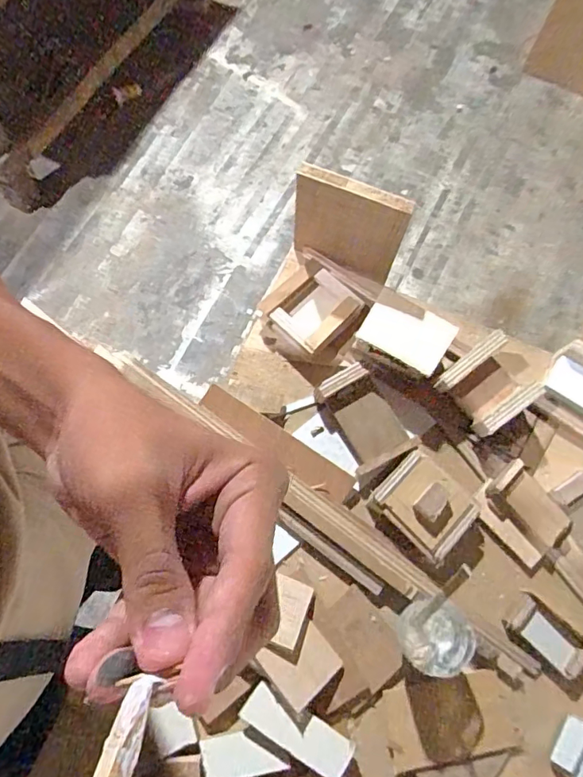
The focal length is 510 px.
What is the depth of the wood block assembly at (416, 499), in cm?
55.5
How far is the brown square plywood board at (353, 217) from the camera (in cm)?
59.3
